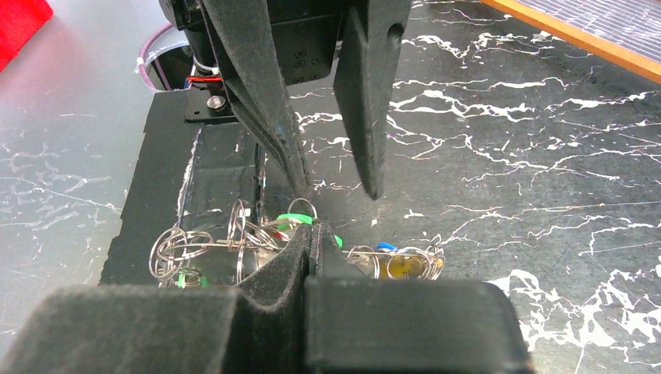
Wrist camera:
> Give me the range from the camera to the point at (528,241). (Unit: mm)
275
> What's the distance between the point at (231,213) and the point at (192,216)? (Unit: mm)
35
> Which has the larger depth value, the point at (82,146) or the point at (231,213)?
point at (82,146)
